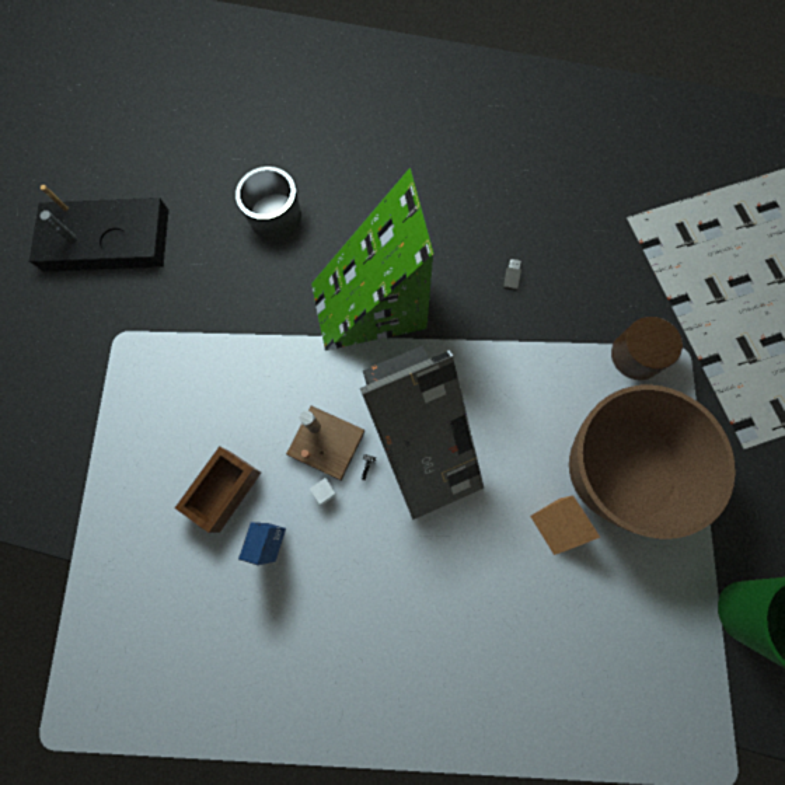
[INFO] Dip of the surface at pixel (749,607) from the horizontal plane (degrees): 82
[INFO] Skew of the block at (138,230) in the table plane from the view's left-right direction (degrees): 2
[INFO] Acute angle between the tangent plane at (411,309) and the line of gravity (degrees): 0
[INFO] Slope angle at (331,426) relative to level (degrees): 0
